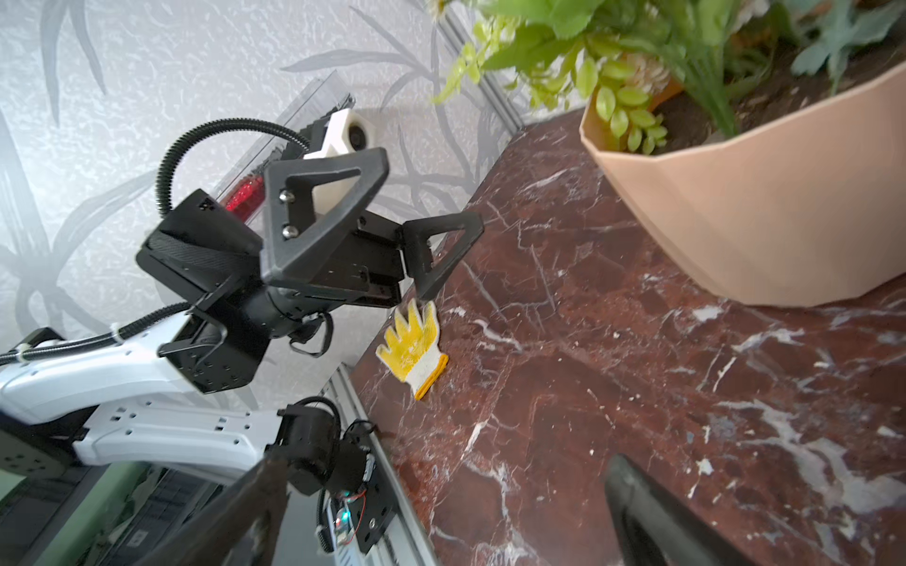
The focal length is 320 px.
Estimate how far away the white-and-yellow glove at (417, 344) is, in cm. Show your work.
Actual size ≈ 12.3 cm
Opposite edges: (390, 370), (439, 325)
Size in the image = √((439 - 390)² + (370 - 325)²) = 67 px
Depth = focal length × actual size / size in the image = 320 × 12.3 / 67 = 58.7 cm
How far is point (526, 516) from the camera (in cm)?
30.0
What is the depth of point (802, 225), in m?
0.186
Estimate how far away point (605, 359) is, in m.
0.331
